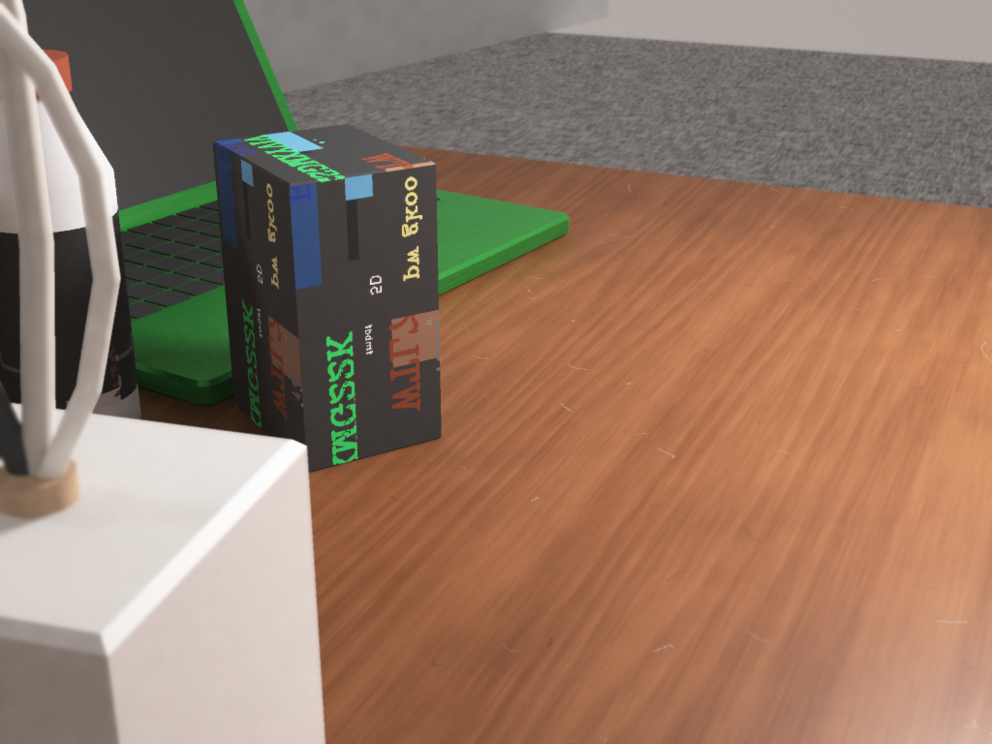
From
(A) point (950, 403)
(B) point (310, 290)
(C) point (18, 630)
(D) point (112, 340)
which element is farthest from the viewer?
(A) point (950, 403)

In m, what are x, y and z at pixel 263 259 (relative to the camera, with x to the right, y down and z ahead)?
(-0.089, -0.043, 0.532)

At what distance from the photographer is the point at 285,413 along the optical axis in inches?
21.49

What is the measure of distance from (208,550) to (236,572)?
0.012 metres

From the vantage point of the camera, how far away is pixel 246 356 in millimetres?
572

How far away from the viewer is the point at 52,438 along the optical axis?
22.7cm

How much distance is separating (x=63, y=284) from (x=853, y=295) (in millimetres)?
400

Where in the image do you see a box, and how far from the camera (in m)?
[331, 290], 0.517 m

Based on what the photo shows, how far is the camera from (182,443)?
0.813 feet

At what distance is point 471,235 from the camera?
77.9cm

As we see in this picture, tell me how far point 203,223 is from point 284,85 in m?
3.475

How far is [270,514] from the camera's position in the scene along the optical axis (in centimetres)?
23.9

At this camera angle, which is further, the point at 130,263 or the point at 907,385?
the point at 130,263

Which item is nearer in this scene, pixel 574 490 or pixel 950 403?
pixel 574 490

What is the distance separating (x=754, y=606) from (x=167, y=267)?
1.301 ft

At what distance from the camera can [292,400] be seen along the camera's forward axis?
1.760 ft

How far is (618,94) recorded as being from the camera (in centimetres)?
412.9

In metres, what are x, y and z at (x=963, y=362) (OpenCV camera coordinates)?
(0.215, -0.004, 0.640)
